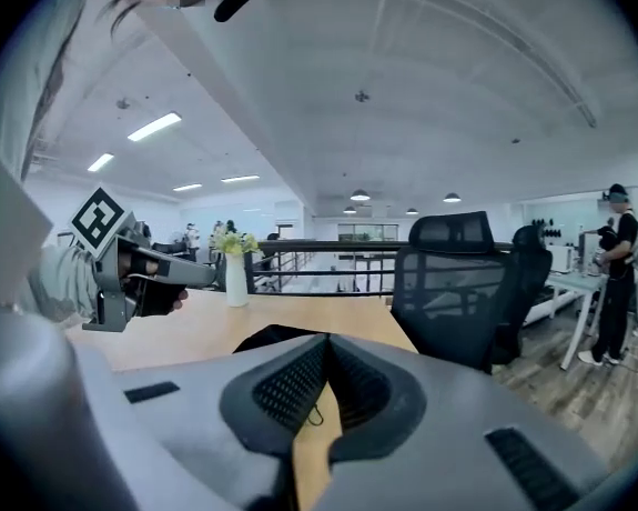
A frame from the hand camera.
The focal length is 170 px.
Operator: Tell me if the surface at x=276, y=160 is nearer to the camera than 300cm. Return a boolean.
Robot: True
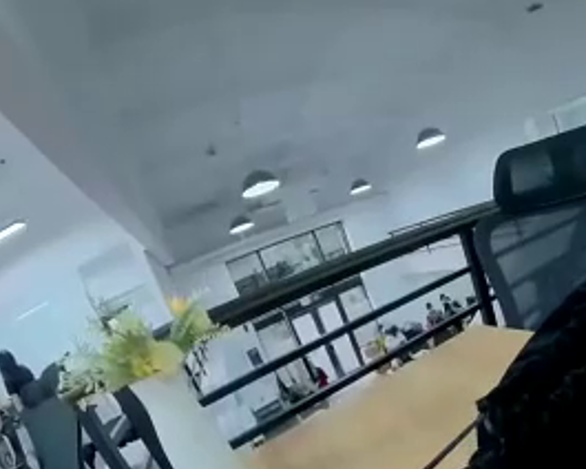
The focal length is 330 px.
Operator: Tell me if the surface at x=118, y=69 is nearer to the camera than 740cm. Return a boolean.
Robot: True
